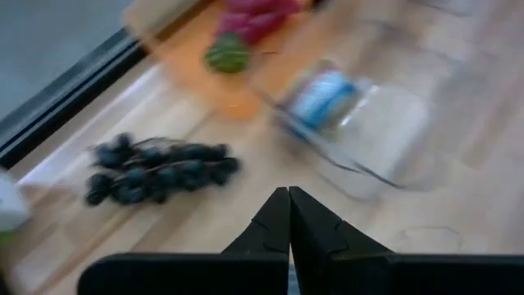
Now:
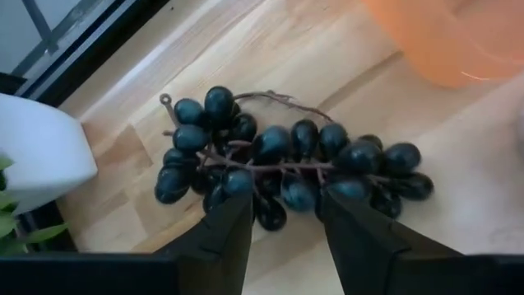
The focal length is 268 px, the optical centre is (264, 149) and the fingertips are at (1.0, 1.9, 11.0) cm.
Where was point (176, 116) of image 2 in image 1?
[98, 152]
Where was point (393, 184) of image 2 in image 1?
[217, 165]
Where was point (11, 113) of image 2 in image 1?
out of view
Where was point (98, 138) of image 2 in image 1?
[34, 192]
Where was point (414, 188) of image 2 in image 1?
[228, 164]
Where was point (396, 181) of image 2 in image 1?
[218, 163]
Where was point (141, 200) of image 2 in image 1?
[69, 225]
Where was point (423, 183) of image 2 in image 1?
[232, 161]
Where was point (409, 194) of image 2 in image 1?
[226, 169]
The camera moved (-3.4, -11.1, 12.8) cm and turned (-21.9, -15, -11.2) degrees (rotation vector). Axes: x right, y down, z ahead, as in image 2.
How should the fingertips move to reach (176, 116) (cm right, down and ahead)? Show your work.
In image 1: (98, 152)
Lens distortion: small
Corrected for the turn = (98, 152) rotated by (21.9, 15, 11.2) degrees = (186, 25)
Shift in y = 25 - 116 = -91 px
Pixels from centre = 25 - 149 = -124 px
Depth = (focal length × move down - pixels from centre × move ahead) / shift = (268 × (-11.1) - (-124) × 12.8) / (-91) = (-2974.8 - (-1587.2)) / (-91) = -1387.6 / (-91) = 15.2 cm
Right of the camera = (x - centre x) × depth / focal length = (176 - 264) × 15.2 / 268 = -5.0 cm
Down from the camera = (y - centre y) × depth / focal length = (116 - 149) × 15.2 / 268 = -1.9 cm
Offset = (right, down, depth) - fingertips = (-5.0, -1.9, 15.2) - (1.0, 1.9, 11.0) = (-6.0, -3.8, 4.2) cm
Between the fingers? no
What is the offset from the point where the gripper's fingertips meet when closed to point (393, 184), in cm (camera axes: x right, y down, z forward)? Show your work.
In image 1: (217, 165)
Lens distortion: small
Corrected for the turn = (217, 165) rotated by (21.9, 15, 11.2) degrees = (296, 57)
Shift in y = 57 - 184 = -127 px
Pixels from centre = 57 - 149 = -92 px
Depth = (focal length × move down - pixels from centre × move ahead) / shift = (268 × (-11.1) - (-92) × 12.8) / (-127) = (-2974.8 - (-1177.6)) / (-127) = -1797.2 / (-127) = 14.2 cm
Right of the camera = (x - centre x) × depth / focal length = (393 - 264) × 14.2 / 268 = 6.8 cm
Down from the camera = (y - centre y) × depth / focal length = (184 - 149) × 14.2 / 268 = 1.9 cm
Offset = (right, down, depth) - fingertips = (6.8, 1.9, 14.2) - (1.0, 1.9, 11.0) = (5.8, 0.0, 3.2) cm
Between the fingers? no
